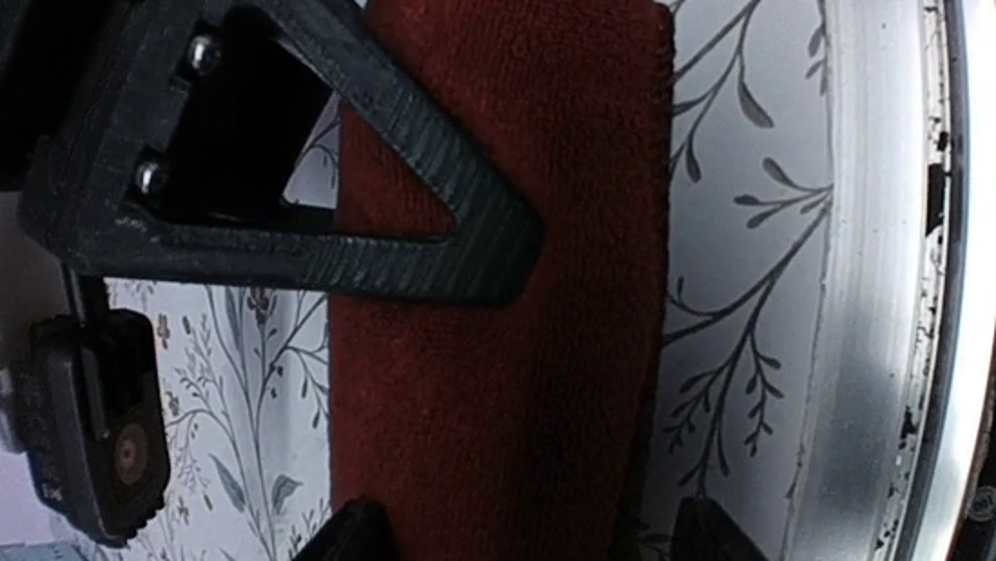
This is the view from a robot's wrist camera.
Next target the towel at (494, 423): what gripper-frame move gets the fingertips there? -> Left: 0.6 centimeters, up: 1.6 centimeters, forward: 0.9 centimeters.
